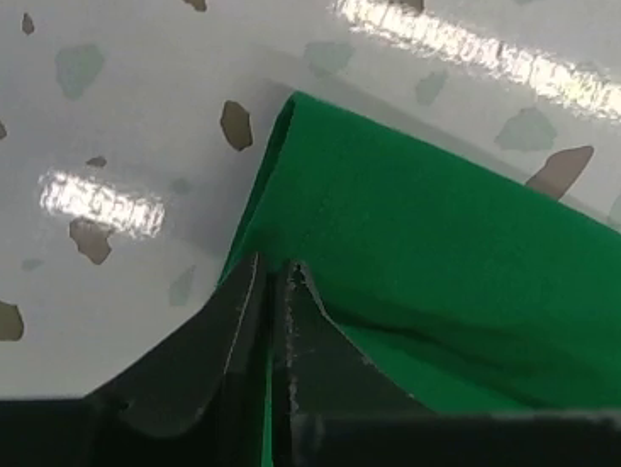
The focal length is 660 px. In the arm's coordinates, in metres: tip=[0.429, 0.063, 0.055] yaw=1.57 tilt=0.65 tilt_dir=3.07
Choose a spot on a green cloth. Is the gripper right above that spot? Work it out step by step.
Green cloth: pixel (533, 308)
Going straight down, the gripper lands at: (270, 225)
Gap right in the picture ≈ 0.076 m
Gap up in the picture ≈ -0.026 m
Picture right, in the arm's axes = (cos(yaw), sin(yaw)) = (cos(1.57), sin(1.57)) = (0.001, 1.000)
Picture up, in the arm's axes = (-sin(yaw), cos(yaw)) = (-1.000, 0.001)
Move = gap right · picture right + gap up · picture up = 0.076 · (0.001, 1.000) + (-0.026) · (-1.000, 0.001) = (0.026, 0.076) m
New position = tip + move = (0.429, 0.063) + (0.026, 0.076) = (0.455, 0.139) m
Length of the move = √(0.026² + 0.076²) = 0.080 m
Lined up (within 0.02 m)? 0.080 ≥ 0.02, so no
